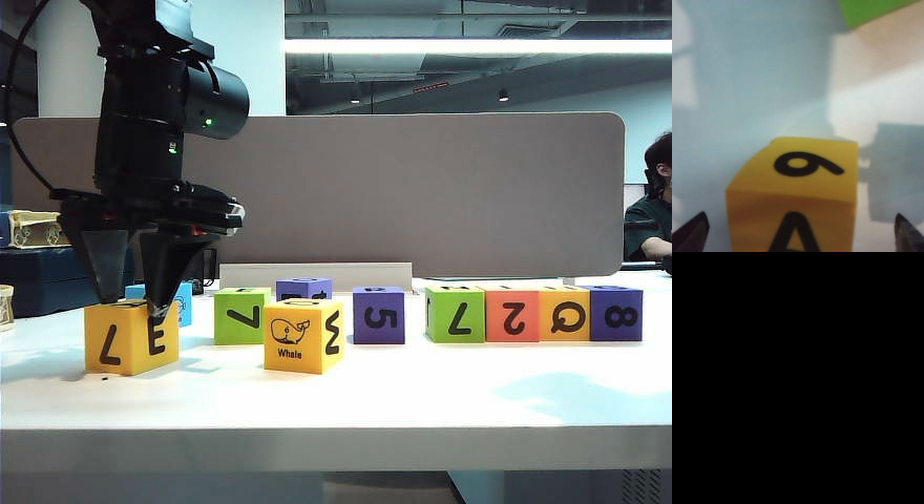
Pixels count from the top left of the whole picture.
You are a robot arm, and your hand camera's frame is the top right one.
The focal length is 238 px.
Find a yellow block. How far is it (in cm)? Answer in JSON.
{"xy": [793, 195], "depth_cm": 8.5}
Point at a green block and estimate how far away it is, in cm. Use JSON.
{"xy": [871, 10], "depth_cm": 6.1}
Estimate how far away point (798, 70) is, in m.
0.12
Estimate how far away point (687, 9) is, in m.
0.12
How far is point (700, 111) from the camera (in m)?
0.14
